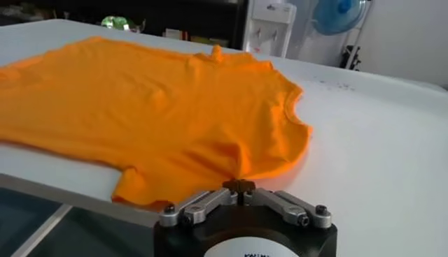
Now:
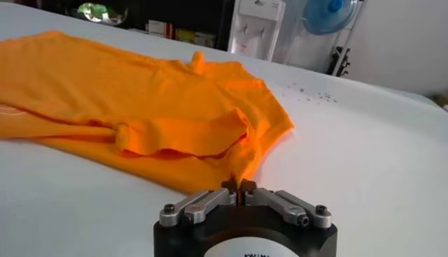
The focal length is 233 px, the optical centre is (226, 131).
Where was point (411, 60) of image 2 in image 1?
[422, 55]
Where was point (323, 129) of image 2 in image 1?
[344, 111]
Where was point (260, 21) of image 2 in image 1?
[273, 25]
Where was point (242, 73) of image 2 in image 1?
[268, 69]
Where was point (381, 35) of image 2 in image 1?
[390, 32]
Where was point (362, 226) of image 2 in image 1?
[384, 177]
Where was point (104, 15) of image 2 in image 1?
[125, 26]
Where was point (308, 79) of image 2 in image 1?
[326, 73]
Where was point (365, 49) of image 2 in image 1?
[375, 47]
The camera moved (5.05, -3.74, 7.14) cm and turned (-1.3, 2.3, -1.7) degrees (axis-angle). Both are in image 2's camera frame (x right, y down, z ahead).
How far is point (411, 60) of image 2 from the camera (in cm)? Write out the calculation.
In image 1: (422, 55)
Lens distortion: small
Without the rotation = (422, 55) rotated by (1.3, -2.3, 1.7) degrees = (410, 57)
Parallax in y = 57 - 60 = -3 px, too small to triangulate
Depth ≈ 166.3 cm
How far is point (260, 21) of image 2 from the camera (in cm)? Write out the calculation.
In image 1: (273, 25)
Lens distortion: small
Without the rotation = (273, 25) rotated by (1.3, -2.3, 1.7) degrees = (267, 21)
Parallax in x = 267 - 260 = 7 px, too small to triangulate
Depth ≈ 138.9 cm
